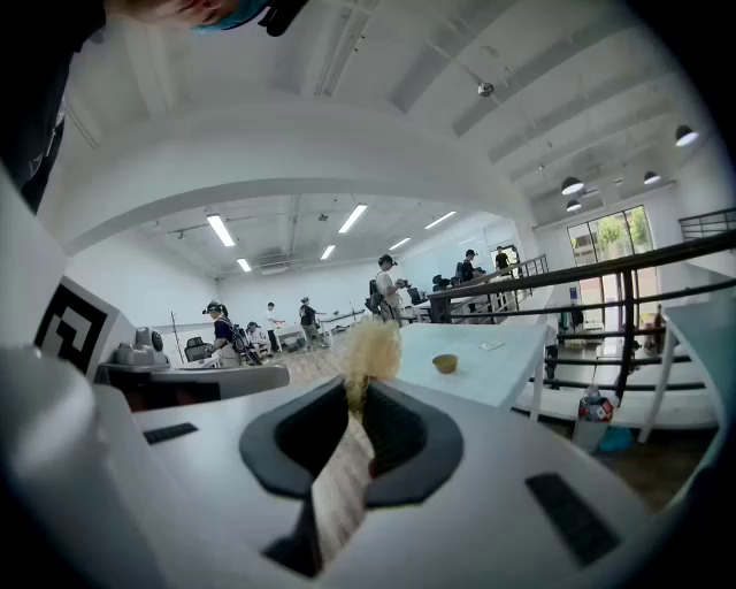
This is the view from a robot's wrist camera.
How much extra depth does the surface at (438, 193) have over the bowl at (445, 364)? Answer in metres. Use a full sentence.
Along the optical axis, the surface at (438, 193) is offset behind the bowl at (445, 364) by 1.22 m.
